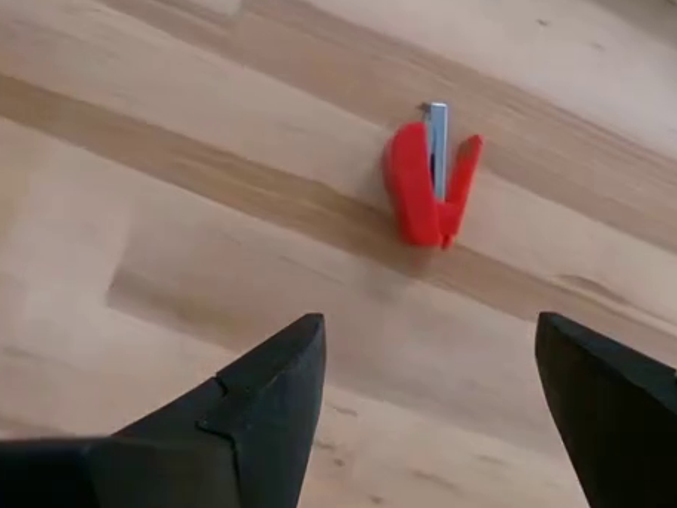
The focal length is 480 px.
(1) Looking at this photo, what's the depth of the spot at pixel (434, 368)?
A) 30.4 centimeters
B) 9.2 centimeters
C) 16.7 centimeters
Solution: C) 16.7 centimeters
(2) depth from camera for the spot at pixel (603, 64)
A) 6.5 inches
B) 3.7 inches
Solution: A) 6.5 inches
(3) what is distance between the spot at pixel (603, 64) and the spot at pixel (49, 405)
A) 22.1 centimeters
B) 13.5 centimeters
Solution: A) 22.1 centimeters
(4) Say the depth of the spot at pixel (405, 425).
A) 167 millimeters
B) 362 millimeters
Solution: A) 167 millimeters
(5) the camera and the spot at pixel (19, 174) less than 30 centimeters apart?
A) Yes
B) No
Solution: A) Yes
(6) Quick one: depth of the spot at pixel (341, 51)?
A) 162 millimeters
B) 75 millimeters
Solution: A) 162 millimeters
